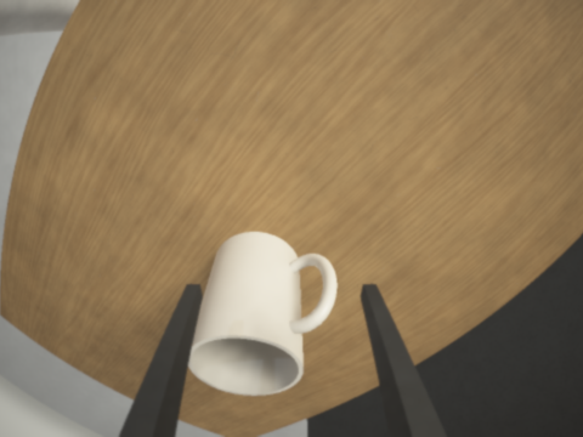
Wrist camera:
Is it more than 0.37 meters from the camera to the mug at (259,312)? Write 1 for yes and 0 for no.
0
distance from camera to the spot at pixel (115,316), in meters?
0.341 meters.
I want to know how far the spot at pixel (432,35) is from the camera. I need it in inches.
7.4 inches.
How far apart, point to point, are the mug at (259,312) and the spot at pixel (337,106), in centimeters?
15.7 centimeters.
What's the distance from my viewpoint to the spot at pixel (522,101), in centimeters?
20.8 centimeters.
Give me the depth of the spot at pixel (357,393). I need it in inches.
17.2 inches.
